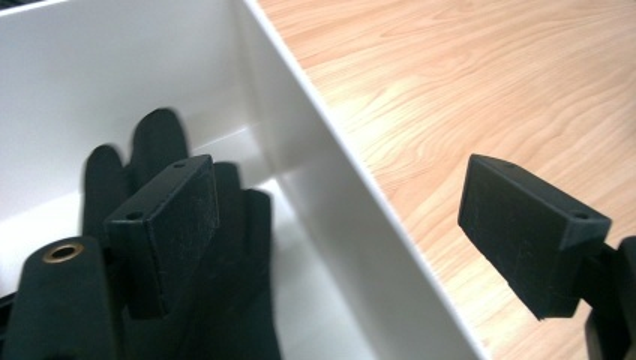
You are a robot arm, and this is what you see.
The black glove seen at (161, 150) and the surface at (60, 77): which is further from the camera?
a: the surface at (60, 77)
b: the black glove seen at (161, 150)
b
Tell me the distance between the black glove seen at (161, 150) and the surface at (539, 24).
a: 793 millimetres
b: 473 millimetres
b
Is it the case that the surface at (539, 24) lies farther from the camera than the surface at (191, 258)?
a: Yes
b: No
a
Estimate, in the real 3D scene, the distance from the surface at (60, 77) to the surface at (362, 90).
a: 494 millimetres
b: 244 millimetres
b
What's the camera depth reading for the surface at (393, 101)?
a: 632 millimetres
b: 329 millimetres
b
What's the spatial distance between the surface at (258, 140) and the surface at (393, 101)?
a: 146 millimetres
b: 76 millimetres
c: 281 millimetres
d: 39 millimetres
a
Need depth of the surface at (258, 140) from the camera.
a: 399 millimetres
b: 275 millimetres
b
